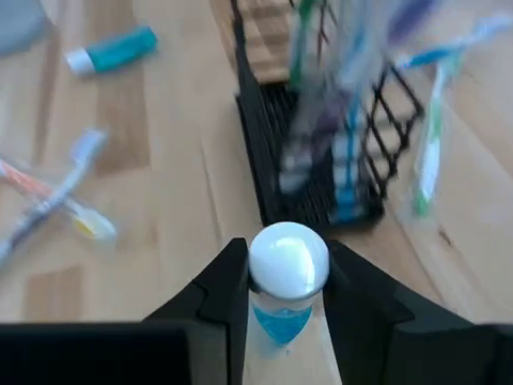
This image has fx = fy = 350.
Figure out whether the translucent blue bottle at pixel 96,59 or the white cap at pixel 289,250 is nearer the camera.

white cap

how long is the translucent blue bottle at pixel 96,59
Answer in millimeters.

90

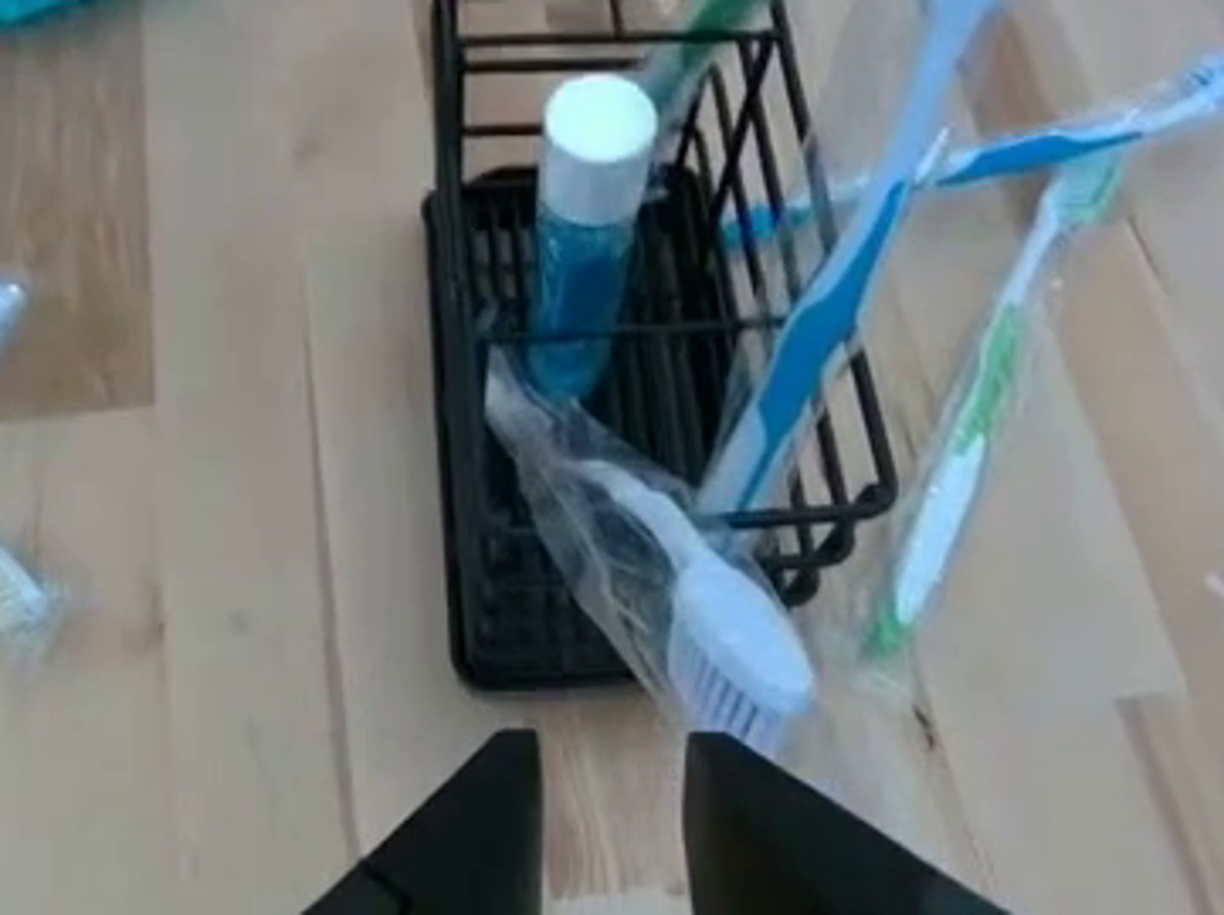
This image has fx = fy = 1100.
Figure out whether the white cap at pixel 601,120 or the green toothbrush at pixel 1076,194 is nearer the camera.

white cap

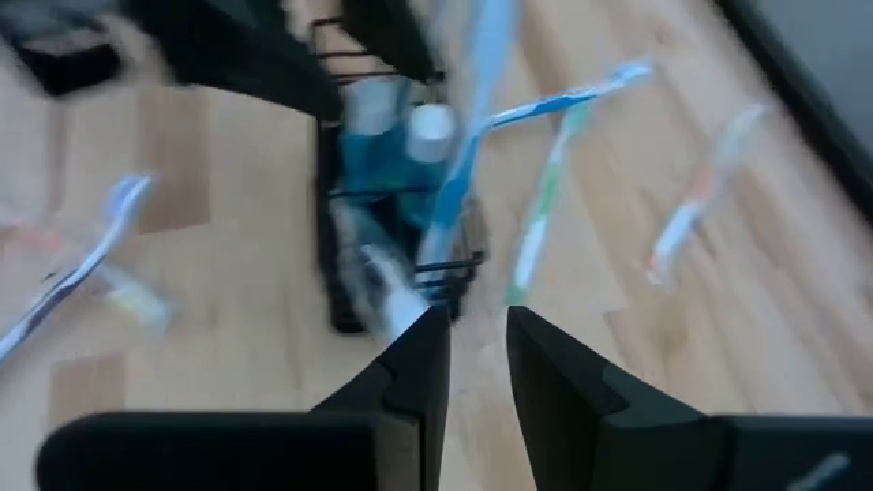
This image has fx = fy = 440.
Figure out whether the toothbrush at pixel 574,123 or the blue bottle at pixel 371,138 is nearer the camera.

blue bottle

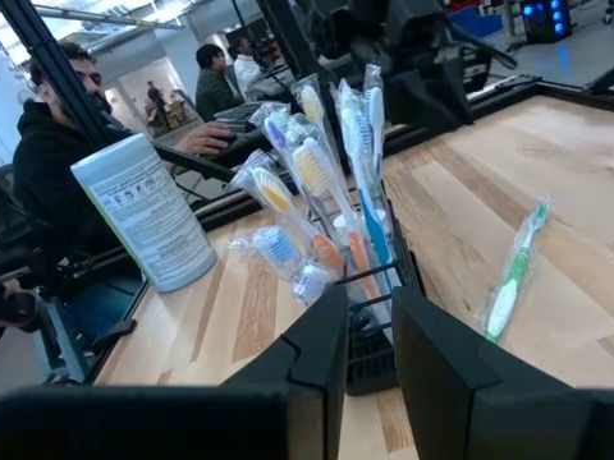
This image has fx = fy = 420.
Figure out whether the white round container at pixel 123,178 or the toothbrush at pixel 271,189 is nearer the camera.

toothbrush

